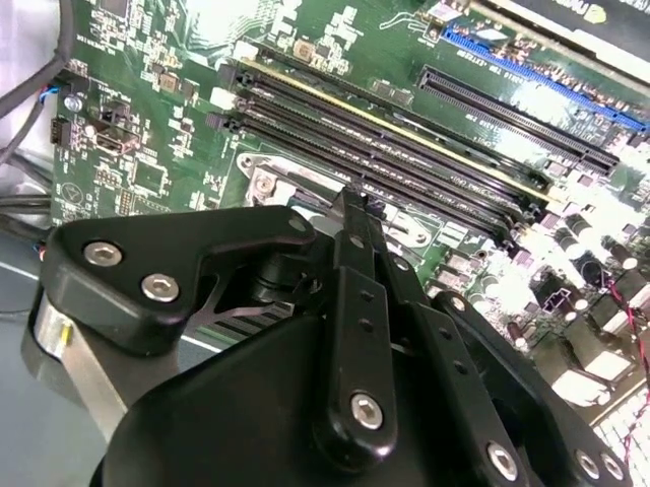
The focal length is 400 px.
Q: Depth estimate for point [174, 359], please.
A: 0.074 meters
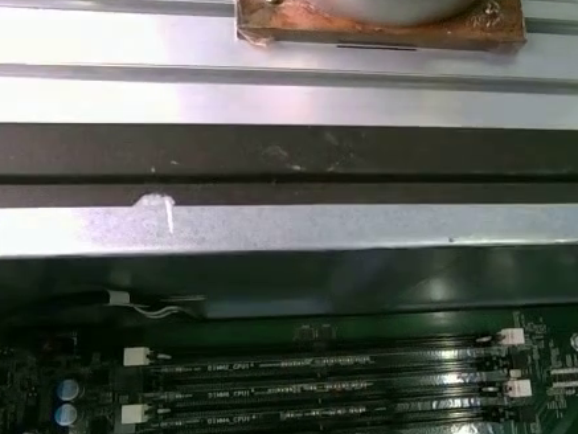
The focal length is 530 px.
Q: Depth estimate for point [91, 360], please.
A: 0.208 meters
